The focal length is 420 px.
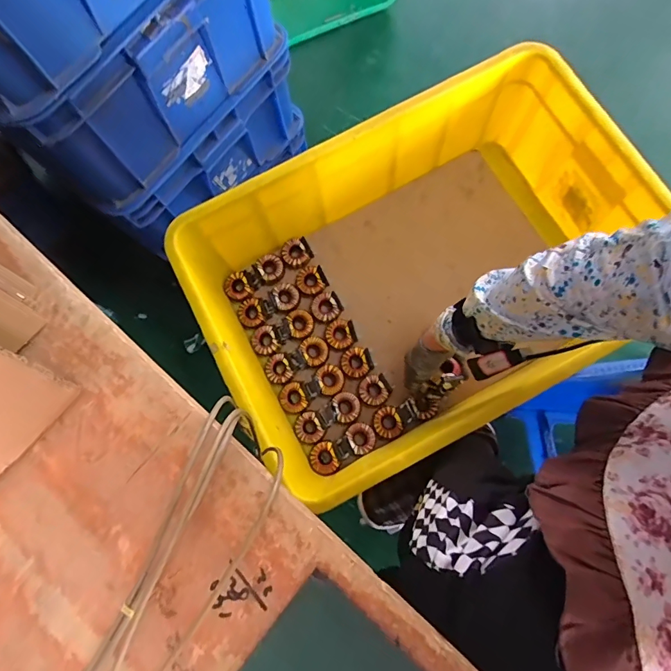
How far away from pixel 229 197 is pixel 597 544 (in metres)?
0.53

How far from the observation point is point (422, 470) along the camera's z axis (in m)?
0.58

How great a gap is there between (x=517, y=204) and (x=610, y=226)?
0.18 metres

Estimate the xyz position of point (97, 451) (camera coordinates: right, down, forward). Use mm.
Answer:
(-135, 66, 243)

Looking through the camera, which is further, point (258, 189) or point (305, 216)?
point (305, 216)

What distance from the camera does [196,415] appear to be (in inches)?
9.74

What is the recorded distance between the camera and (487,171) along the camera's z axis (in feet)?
2.44

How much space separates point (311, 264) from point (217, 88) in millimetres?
296

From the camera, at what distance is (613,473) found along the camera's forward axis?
30.2 cm

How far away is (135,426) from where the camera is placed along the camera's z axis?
245 mm

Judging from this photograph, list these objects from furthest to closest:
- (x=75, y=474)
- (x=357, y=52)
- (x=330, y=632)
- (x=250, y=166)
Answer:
1. (x=357, y=52)
2. (x=250, y=166)
3. (x=75, y=474)
4. (x=330, y=632)

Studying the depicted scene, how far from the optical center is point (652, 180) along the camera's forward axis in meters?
0.52

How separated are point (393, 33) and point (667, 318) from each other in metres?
1.17

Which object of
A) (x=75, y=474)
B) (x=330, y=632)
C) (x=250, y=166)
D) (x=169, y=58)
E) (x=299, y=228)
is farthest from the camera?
(x=250, y=166)

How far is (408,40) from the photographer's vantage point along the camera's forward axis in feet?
3.76

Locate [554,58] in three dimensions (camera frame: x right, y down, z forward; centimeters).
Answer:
(29.5, -37.4, 56.2)

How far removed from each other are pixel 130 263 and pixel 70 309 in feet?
2.69

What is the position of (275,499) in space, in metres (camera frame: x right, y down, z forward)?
(-0.033, 0.090, 0.233)

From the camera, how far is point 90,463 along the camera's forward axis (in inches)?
9.47

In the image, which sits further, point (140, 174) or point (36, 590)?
point (140, 174)

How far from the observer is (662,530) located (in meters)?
0.26

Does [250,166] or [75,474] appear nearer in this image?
[75,474]

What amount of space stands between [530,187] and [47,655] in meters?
0.82
